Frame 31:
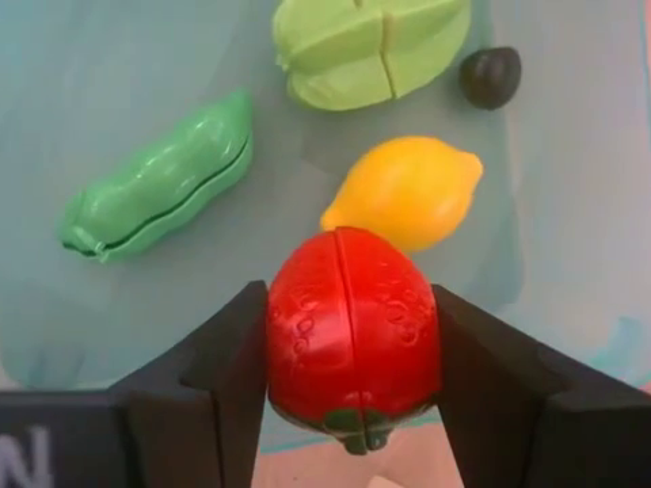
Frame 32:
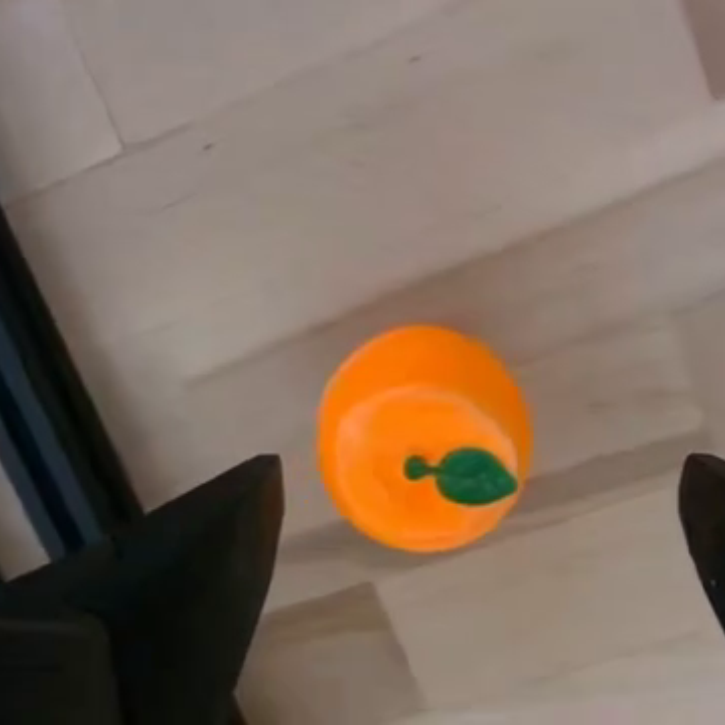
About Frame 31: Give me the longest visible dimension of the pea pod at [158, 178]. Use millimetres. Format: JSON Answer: {"estimate_mm": 81}
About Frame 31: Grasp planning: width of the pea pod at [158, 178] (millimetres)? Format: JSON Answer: {"estimate_mm": 31}
